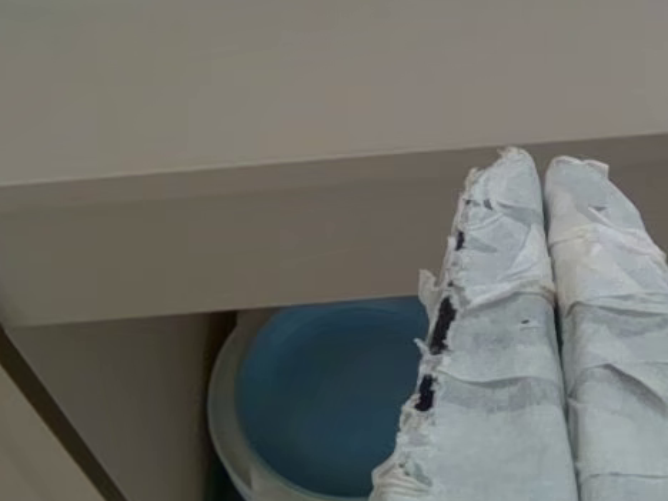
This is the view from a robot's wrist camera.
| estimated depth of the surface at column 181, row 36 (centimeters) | 40.6 |
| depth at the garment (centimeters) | Garment not visible |
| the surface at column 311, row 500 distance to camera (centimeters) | 68.8 |
